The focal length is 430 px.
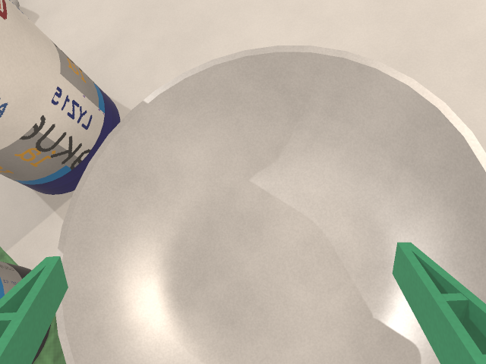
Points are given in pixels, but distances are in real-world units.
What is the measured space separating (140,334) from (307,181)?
0.294ft

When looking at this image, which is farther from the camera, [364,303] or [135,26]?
[135,26]

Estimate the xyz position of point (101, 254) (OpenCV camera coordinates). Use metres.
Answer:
(-0.057, 0.029, 0.172)

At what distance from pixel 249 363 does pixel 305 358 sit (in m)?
0.021

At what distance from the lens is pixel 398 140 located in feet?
0.525

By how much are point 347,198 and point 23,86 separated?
0.428ft

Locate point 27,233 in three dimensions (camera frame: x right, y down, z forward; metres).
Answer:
(-0.106, 0.026, 0.212)

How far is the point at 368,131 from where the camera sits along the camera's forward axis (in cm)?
16.8

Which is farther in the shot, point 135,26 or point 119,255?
point 135,26

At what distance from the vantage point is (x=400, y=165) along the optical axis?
161mm

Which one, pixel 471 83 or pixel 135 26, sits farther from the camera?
pixel 135 26

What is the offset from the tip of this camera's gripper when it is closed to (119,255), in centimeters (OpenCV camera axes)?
(-4.8, 1.1, 7.6)

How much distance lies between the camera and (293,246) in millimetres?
171

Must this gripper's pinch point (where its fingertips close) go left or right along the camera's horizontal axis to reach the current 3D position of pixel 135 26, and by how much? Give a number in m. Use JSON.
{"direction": "left", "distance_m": 0.058}

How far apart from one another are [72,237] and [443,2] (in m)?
0.190

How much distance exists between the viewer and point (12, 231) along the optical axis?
215mm

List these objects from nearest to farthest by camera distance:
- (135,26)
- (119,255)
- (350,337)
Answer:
(350,337), (119,255), (135,26)

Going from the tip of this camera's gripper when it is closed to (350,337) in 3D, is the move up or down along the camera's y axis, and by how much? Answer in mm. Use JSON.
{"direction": "down", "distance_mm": 36}

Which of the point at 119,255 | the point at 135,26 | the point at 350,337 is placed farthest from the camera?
the point at 135,26

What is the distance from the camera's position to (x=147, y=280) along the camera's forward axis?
176mm

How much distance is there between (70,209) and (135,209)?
2.6 cm

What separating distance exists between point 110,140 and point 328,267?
100 millimetres

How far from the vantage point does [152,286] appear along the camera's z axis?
0.176m

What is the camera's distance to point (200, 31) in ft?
0.751

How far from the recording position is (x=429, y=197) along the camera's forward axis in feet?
0.500

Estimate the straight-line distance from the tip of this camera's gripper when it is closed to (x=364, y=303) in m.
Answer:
0.078

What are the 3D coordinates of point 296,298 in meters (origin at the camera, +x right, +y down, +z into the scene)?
(0.020, 0.044, 0.164)
